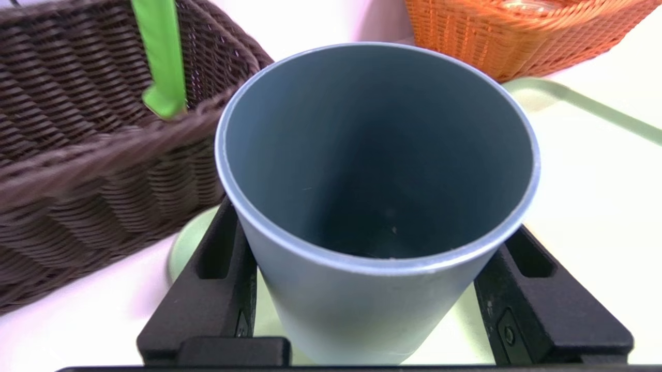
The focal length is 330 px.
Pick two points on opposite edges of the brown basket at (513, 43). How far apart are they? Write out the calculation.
Physical size ≈ 24.9 cm
Edge pixels: (415, 41), (619, 41)
Apparent size = 619 − 415 = 204 px
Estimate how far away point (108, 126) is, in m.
0.285
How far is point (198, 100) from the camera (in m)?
0.272
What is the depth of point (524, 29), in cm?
26.1
